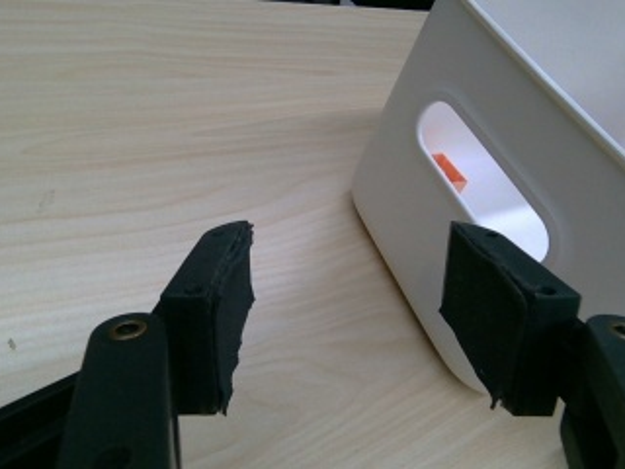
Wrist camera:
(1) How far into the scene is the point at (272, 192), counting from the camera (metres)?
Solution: Somewhere near 0.277 metres.
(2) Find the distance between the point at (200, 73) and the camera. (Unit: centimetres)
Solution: It's 32.5 centimetres away.
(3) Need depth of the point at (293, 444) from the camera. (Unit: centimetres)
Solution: I'd estimate 19.4 centimetres.
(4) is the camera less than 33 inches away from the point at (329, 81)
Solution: Yep
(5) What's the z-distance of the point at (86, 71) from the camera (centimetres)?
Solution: 29.3 centimetres from the camera.
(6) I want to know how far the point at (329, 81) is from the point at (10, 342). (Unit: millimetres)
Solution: Looks like 296 millimetres.
